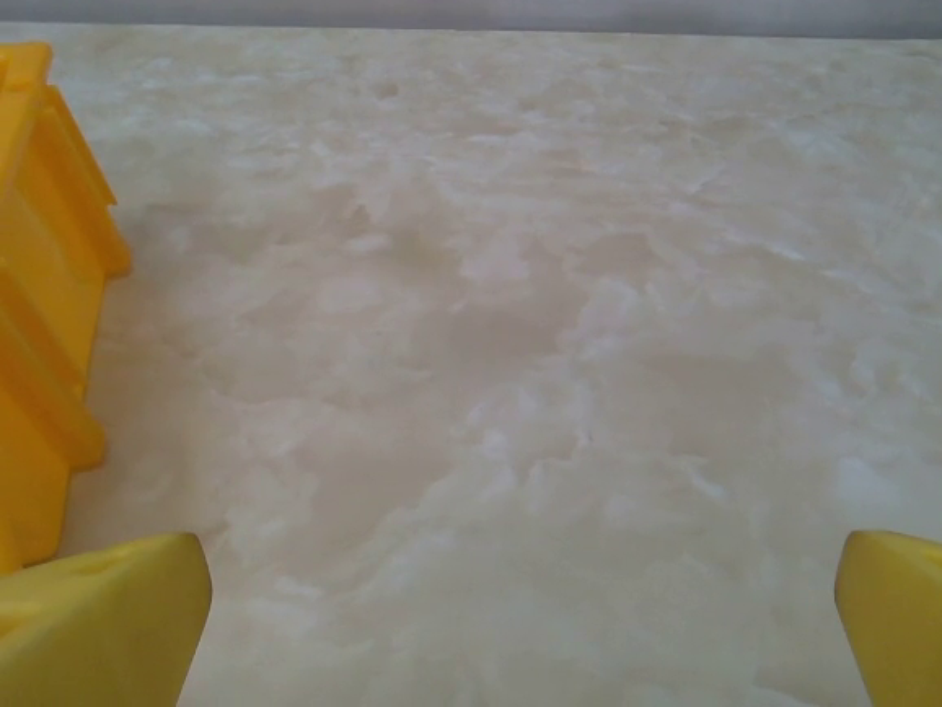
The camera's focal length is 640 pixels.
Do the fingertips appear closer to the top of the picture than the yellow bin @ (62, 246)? No
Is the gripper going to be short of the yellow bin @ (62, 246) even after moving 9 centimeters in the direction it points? Yes
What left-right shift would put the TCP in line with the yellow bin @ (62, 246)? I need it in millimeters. Left: 151 millimeters
